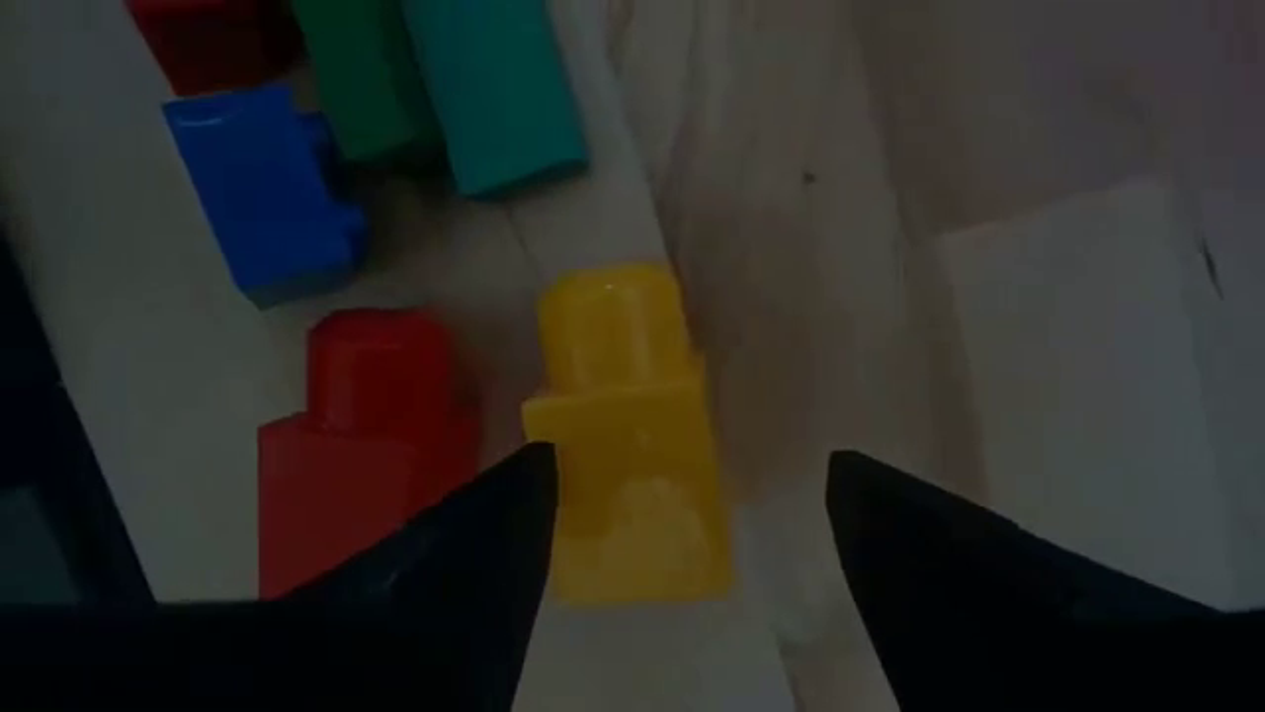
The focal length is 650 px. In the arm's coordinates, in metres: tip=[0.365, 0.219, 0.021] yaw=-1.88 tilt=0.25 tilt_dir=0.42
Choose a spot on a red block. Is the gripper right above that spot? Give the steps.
Red block: at (366, 465)
Where the gripper would land: (702, 470)
Offset right in the picture ≈ -0.057 m
Offset up in the picture ≈ 0.000 m
Picture right, in the arm's axes = (cos(yaw), sin(yaw)) = (cos(-1.88), sin(-1.88)) = (-0.304, -0.953)
Picture up, in the arm's axes = (-sin(yaw), cos(yaw)) = (0.953, -0.304)
Move = offset right * picture right + offset up * picture up = -0.057 * (-0.304, -0.953) + 0.000 * (0.953, -0.304) = (0.017, 0.054) m
Target = tip + move = (0.365, 0.219) + (0.017, 0.054) = (0.382, 0.273) m
Length of the move = sqrt(0.017^2 + 0.054^2) = 0.057 m
Lined up (within 0.02 m)? 0.057 >= 0.02, so no
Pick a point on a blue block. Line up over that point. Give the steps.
Blue block: at (257, 188)
Where the gripper would land: (702, 470)
Offset right in the picture ≈ -0.073 m
Offset up in the picture ≈ 0.047 m
Picture right, in the arm's axes = (cos(yaw), sin(yaw)) = (cos(-1.88), sin(-1.88)) = (-0.304, -0.953)
Picture up, in the arm's axes = (-sin(yaw), cos(yaw)) = (0.953, -0.304)
Move = offset right * picture right + offset up * picture up = -0.073 * (-0.304, -0.953) + 0.047 * (0.953, -0.304) = (0.067, 0.055) m
Target = tip + move = (0.365, 0.219) + (0.067, 0.055) = (0.432, 0.274) m
Length of the move = sqrt(0.067^2 + 0.055^2) = 0.087 m
Lined up already (within 0.02 m)? 0.087 >= 0.02, so no
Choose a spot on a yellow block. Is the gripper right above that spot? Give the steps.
Yellow block: at (623, 445)
Where the gripper would land: (702, 470)
Offset right in the picture ≈ -0.012 m
Offset up in the picture ≈ 0.006 m
Picture right, in the arm's axes = (cos(yaw), sin(yaw)) = (cos(-1.88), sin(-1.88)) = (-0.304, -0.953)
Picture up, in the arm's axes = (-sin(yaw), cos(yaw)) = (0.953, -0.304)
Move = offset right * picture right + offset up * picture up = -0.012 * (-0.304, -0.953) + 0.006 * (0.953, -0.304) = (0.009, 0.010) m
Target = tip + move = (0.365, 0.219) + (0.009, 0.010) = (0.374, 0.229) m
Length of the move = sqrt(0.009^2 + 0.010^2) = 0.013 m
Lined up (within 0.02 m)? 0.013 < 0.02, so yes
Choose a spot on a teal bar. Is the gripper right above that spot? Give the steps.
Teal bar: at (505, 88)
Where the gripper would land: (702, 470)
Offset right in the picture ≈ -0.037 m
Offset up in the picture ≈ 0.065 m
Picture right, in the arm's axes = (cos(yaw), sin(yaw)) = (cos(-1.88), sin(-1.88)) = (-0.304, -0.953)
Picture up, in the arm's axes = (-sin(yaw), cos(yaw)) = (0.953, -0.304)
Move = offset right * picture right + offset up * picture up = -0.037 * (-0.304, -0.953) + 0.065 * (0.953, -0.304) = (0.073, 0.016) m
Target = tip + move = (0.365, 0.219) + (0.073, 0.016) = (0.438, 0.235) m
Length of the move = sqrt(0.073^2 + 0.016^2) = 0.075 m
Lined up (within 0.02 m)? 0.075 >= 0.02, so no
